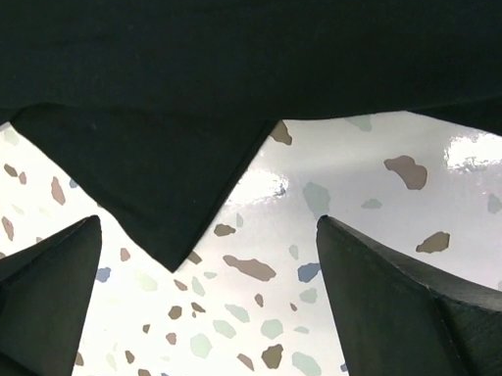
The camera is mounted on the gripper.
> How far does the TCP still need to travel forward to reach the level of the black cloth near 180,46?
Approx. 9.5 centimeters.
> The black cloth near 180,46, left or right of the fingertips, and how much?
Left: 1.4 centimeters.
